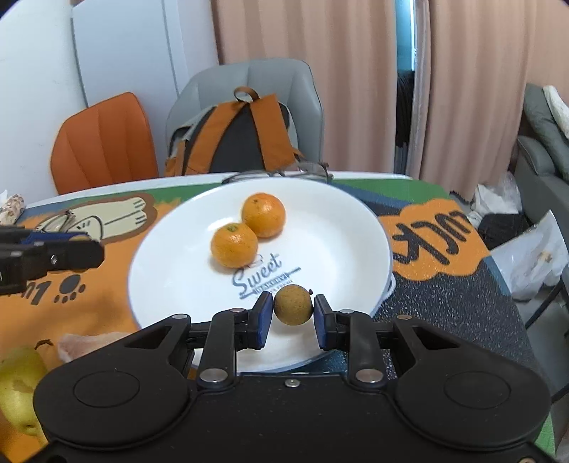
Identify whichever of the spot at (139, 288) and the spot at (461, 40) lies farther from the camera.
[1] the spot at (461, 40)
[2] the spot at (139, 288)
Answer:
1
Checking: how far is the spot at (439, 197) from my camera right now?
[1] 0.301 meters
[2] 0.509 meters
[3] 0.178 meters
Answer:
1
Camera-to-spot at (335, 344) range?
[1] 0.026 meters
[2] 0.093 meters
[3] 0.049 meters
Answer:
2
